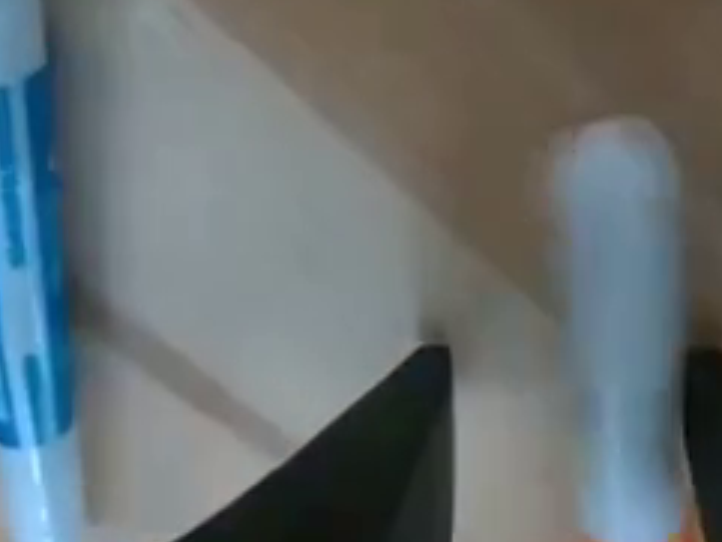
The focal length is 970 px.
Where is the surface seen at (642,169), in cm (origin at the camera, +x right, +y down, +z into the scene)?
(2.4, -0.9, 7.9)

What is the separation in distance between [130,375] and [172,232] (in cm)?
2.1

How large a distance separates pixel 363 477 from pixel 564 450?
0.035m

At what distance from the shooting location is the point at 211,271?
0.095m

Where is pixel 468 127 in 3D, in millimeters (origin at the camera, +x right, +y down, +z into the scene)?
(9, -12, 80)

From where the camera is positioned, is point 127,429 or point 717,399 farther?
point 127,429

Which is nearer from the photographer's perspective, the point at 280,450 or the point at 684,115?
the point at 684,115

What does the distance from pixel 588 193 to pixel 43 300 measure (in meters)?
0.053

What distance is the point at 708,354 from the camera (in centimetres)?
9.4

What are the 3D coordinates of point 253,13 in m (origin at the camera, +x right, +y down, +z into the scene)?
(-0.008, -0.020, 0.077)

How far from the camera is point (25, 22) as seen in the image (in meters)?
0.079

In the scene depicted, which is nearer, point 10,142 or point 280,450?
point 10,142

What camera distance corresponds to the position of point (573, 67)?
0.074 m

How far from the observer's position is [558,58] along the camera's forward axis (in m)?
0.074

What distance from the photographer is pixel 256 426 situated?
0.357 ft

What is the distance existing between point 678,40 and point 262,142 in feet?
0.117

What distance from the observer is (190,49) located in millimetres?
80

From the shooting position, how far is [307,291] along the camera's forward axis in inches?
3.73

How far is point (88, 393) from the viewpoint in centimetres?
11.1

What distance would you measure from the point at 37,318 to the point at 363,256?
0.033m
